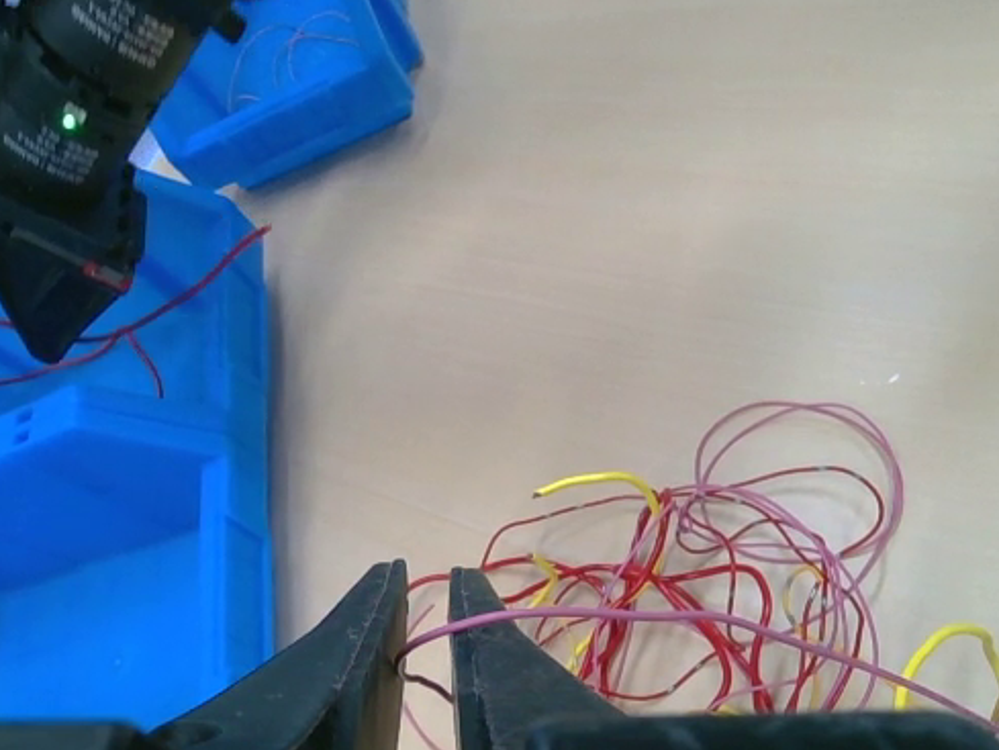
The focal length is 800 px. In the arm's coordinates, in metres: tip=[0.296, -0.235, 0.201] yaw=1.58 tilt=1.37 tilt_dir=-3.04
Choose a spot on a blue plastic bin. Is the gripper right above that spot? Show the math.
Blue plastic bin: pixel (268, 103)
Going straight down, the gripper lands at: (658, 729)
Gap right in the picture ≈ -0.162 m
Gap up in the picture ≈ 0.348 m
Picture right, in the arm's axes = (cos(yaw), sin(yaw)) = (cos(1.58), sin(1.58)) = (-0.009, 1.000)
Picture up, in the arm's axes = (-sin(yaw), cos(yaw)) = (-1.000, -0.009)
Move = gap right × picture right + gap up × picture up = -0.162 × (-0.009, 1.000) + 0.348 × (-1.000, -0.009) = (-0.347, -0.165) m
Goal = tip + move = (0.296, -0.235) + (-0.347, -0.165) = (-0.051, -0.400) m
Distance to move = √((-0.347)² + (-0.165)²) = 0.384 m
Lined up (within 0.02 m)? 0.384 ≥ 0.02, so no
